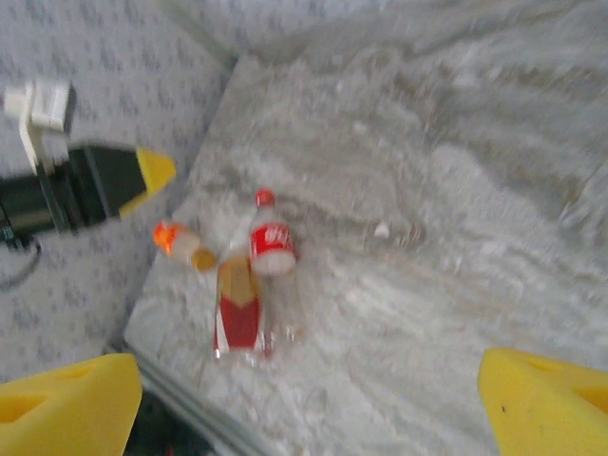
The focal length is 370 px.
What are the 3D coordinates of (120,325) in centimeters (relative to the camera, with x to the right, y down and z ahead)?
(-40.9, 21.4, 81.5)

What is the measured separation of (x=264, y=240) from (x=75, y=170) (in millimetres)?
267

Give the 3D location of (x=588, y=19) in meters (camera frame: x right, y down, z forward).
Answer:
(0.310, -0.229, 0.403)

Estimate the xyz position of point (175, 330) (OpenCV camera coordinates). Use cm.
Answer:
(-23.1, 18.1, 65.7)

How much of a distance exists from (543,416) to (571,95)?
429 millimetres

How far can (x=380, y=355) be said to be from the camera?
409mm

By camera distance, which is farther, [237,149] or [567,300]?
[237,149]

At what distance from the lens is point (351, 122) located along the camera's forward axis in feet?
1.886

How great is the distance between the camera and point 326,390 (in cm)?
43.4

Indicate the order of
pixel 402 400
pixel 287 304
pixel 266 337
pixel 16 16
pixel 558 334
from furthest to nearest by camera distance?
pixel 16 16 > pixel 287 304 > pixel 266 337 > pixel 402 400 > pixel 558 334

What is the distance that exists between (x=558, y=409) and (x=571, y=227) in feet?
1.124

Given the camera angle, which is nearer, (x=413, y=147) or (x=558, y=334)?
(x=558, y=334)

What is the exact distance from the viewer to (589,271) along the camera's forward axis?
0.321 metres

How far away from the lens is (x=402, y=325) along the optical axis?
1.335ft

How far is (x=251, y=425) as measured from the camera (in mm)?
482

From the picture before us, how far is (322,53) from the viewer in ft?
2.262

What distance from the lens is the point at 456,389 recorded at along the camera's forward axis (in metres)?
0.351

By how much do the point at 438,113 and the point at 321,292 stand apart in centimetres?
27.9

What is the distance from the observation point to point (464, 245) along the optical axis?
397 millimetres

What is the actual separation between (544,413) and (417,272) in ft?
1.175

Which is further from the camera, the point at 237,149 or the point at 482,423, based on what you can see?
the point at 237,149

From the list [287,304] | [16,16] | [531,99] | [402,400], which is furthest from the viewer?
[16,16]

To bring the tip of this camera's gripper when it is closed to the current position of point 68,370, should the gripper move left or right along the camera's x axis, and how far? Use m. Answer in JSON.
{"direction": "left", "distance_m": 0.053}

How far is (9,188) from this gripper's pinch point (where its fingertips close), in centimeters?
29.6

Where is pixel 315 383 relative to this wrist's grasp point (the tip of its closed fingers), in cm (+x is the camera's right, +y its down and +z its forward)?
(1.2, 15.2, 35.3)

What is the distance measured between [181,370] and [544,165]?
1.918 feet

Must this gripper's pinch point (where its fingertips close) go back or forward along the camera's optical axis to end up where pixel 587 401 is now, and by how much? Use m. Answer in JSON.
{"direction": "back", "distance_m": 0.027}
